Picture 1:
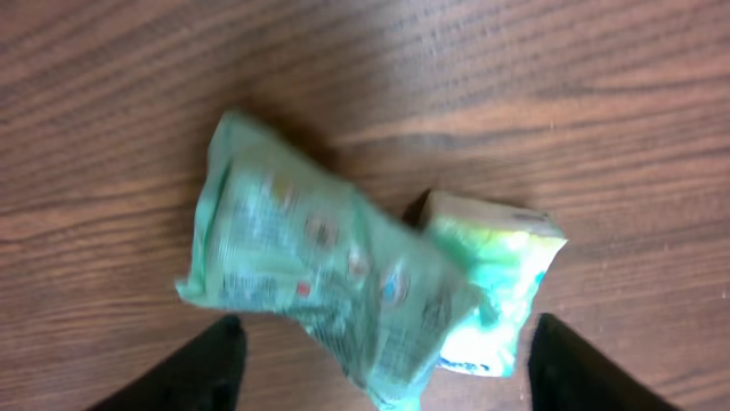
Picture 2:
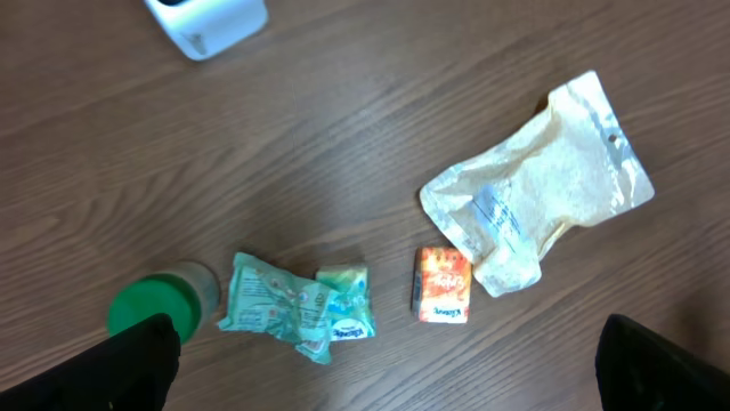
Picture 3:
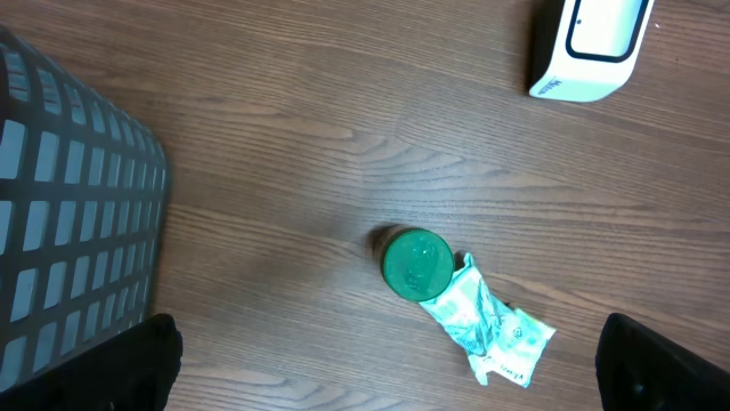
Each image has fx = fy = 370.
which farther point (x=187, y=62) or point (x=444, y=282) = point (x=187, y=62)
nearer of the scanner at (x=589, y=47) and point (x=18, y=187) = point (x=18, y=187)
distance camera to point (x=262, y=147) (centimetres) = 40.7
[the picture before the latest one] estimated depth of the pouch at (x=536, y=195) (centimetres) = 38.2
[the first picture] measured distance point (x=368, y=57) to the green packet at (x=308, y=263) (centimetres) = 8.0
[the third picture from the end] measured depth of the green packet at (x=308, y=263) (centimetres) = 13.0
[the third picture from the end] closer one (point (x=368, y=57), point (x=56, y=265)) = point (x=368, y=57)
